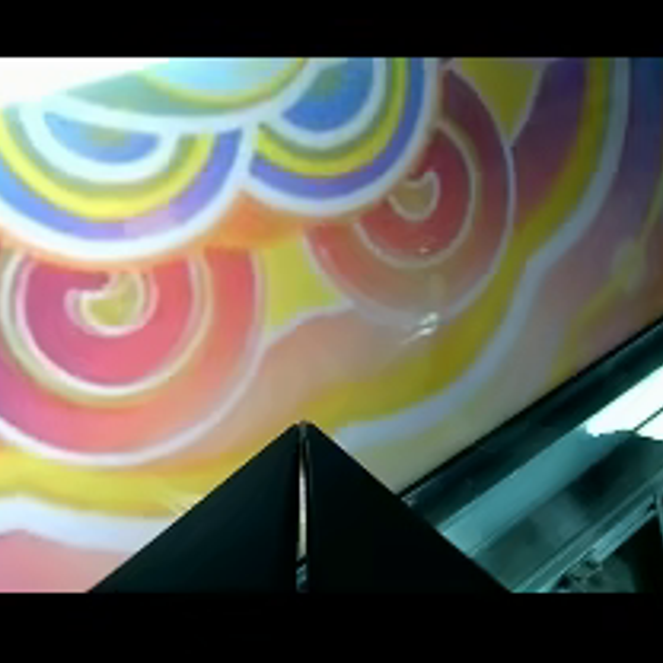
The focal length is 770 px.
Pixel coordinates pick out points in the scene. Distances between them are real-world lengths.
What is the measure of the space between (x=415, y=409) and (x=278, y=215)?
7.12 inches

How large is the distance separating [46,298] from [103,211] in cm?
5.6

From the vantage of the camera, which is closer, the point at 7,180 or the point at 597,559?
the point at 7,180

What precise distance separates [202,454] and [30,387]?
0.370ft

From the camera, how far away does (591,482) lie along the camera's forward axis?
0.662 m

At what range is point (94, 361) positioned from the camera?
16.59 inches

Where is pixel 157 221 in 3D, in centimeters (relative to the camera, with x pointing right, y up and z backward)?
(-9.9, 6.3, -43.3)

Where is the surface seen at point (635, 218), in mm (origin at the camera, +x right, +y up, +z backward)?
(257, 96, -659)

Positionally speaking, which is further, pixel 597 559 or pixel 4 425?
pixel 597 559

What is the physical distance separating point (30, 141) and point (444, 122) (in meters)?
0.279

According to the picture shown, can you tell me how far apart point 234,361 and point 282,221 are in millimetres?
92

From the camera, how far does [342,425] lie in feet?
1.715

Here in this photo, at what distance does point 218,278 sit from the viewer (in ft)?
1.501

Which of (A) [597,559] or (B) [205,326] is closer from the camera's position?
(B) [205,326]

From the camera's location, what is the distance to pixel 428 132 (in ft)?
1.739

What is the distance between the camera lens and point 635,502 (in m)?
0.681

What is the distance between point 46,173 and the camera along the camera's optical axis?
15.66 inches

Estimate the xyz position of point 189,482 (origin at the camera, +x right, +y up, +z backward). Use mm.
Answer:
(-87, -93, -466)

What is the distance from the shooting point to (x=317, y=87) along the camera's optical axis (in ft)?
1.572

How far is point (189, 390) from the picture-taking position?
455 mm

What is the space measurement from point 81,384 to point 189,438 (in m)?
0.075
